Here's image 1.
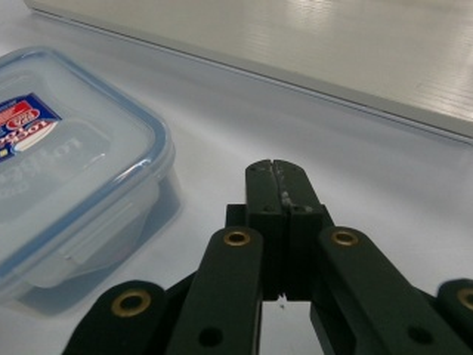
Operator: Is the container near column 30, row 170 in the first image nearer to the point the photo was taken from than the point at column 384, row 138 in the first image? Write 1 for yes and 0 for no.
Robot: 1
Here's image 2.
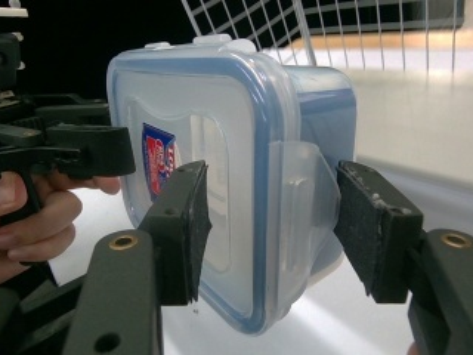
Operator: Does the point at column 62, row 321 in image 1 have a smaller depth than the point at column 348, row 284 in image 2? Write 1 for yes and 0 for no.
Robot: 1
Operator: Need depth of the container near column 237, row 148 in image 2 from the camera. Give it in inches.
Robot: 3.6 inches.
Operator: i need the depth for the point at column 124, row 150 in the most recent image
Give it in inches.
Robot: 6.0 inches.
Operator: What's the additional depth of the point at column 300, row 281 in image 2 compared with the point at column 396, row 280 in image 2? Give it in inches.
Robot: 1.0 inches.
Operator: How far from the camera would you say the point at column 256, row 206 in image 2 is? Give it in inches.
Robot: 3.5 inches.
